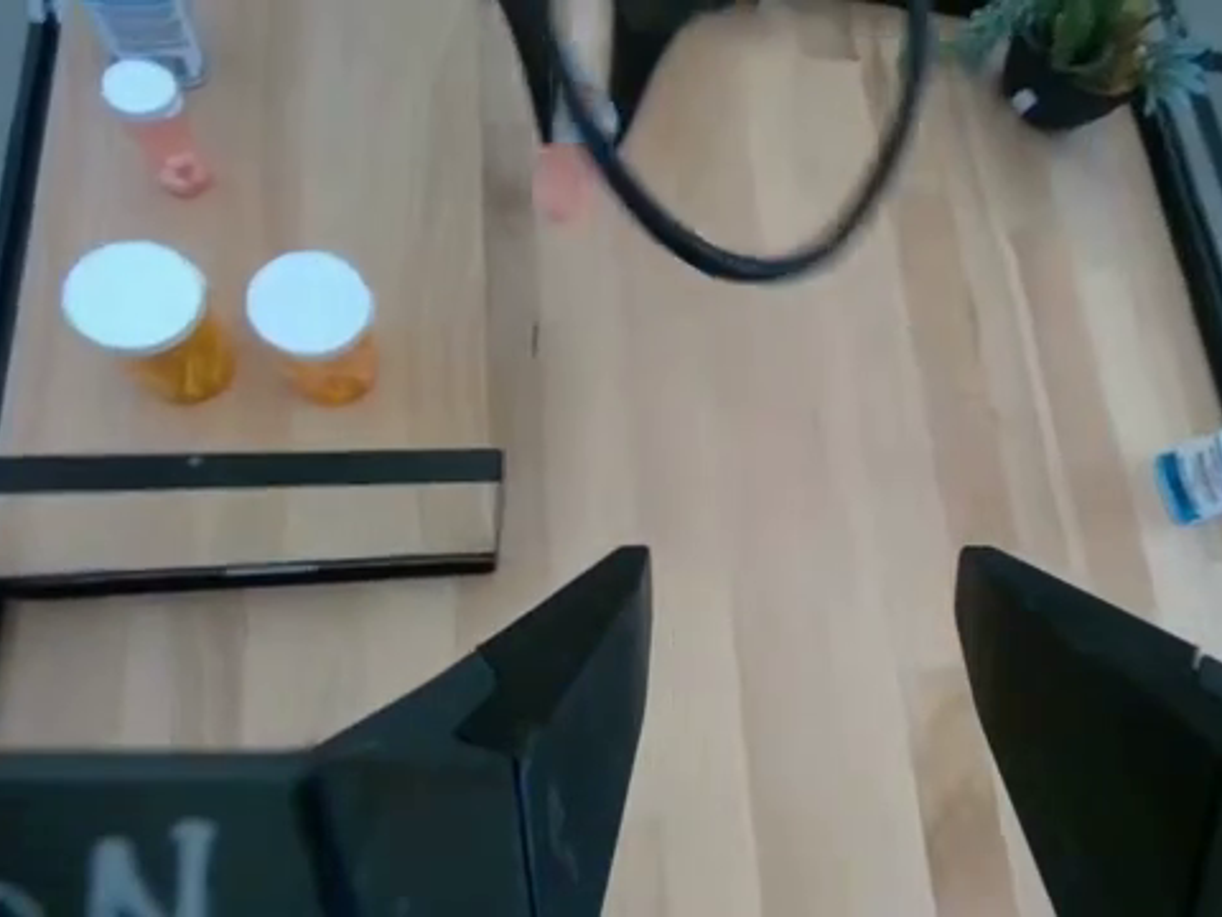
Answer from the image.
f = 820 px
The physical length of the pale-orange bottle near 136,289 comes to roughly 2.9 inches.
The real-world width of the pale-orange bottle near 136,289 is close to 1.7 inches.
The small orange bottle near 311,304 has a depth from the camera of 12.6 inches.
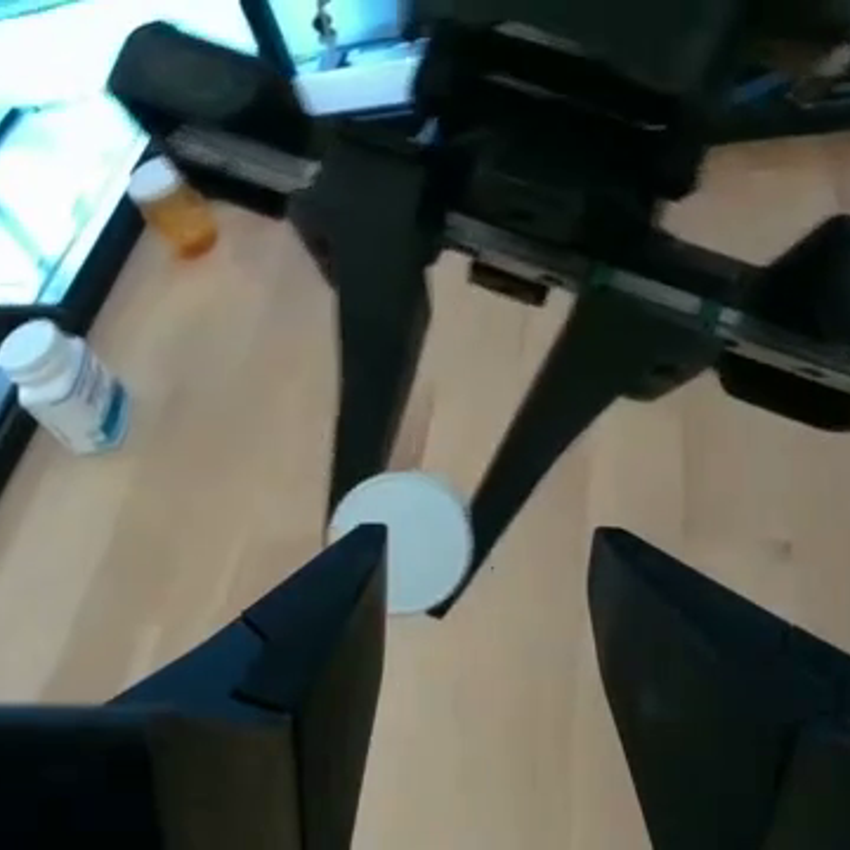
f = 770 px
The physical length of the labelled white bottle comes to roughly 3.7 inches.
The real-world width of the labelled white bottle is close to 2.0 inches.
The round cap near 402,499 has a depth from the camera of 5.7 inches.
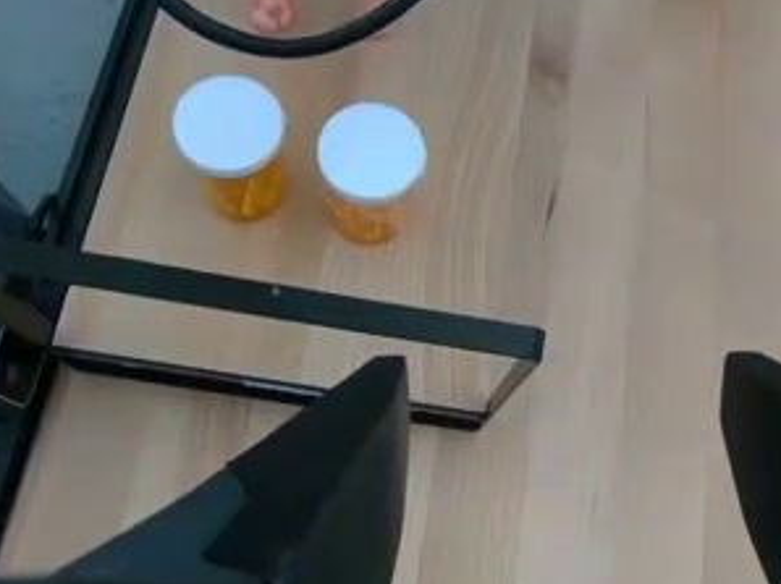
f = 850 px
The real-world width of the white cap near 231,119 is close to 1.7 inches.
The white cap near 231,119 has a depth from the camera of 13.9 inches.
